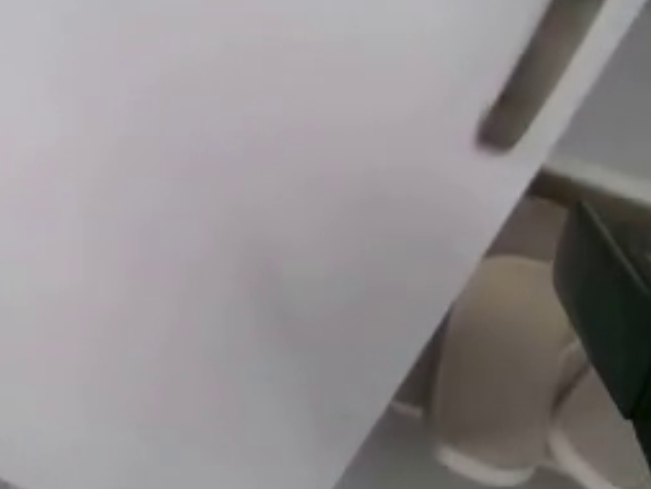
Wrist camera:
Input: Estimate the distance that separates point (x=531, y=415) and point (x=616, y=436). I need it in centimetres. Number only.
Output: 5.0
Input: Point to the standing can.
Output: not in frame
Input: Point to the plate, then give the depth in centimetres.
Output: not in view
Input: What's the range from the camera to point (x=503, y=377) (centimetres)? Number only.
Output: 52.7
